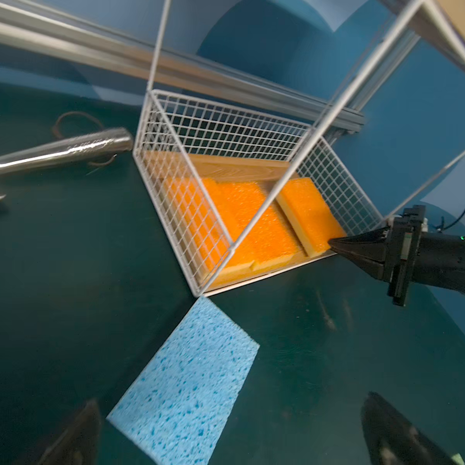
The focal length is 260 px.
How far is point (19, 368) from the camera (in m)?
0.171
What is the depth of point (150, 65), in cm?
31.2
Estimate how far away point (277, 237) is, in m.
0.319
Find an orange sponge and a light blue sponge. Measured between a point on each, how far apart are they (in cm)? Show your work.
Orange sponge: pixel (316, 226), depth ~ 35.4 cm
Light blue sponge: pixel (171, 412), depth ~ 18.5 cm
Gap in the image plane ~ 21.0 cm
Depth gap = 35.4 - 18.5 = 16.9 cm
Total distance = sqrt(gap in the image plane**2 + depth gap**2) = sqrt(21.0**2 + 16.9**2) = 27.0 cm
